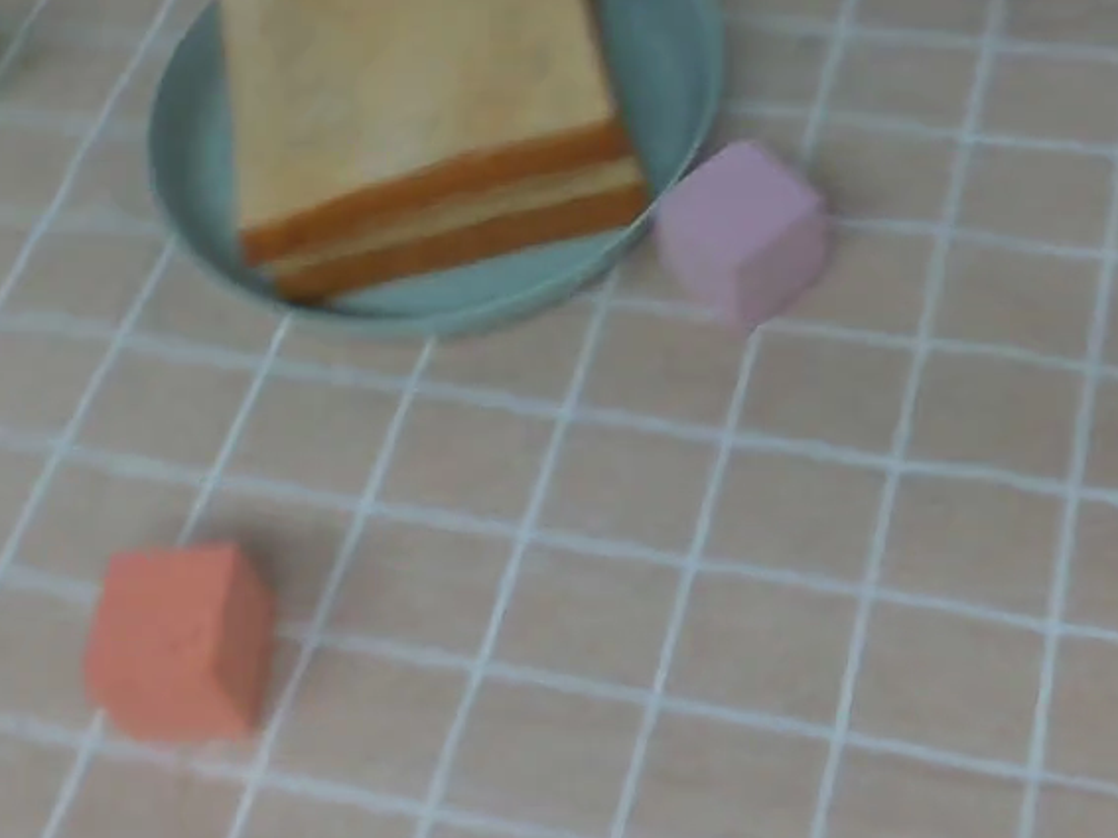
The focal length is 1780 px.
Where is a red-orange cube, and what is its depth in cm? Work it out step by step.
Location: (180, 641)
Edge pixels: (181, 547), (181, 744)
Span in the image = 744 - 547 = 197 px
Real span: about 5.2 cm
Distance from the camera = focal length * real span / span in the image = 1780 * 5.2 / 197 = 47.0 cm
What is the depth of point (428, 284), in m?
0.554
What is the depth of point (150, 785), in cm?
47.0
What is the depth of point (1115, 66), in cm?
56.7
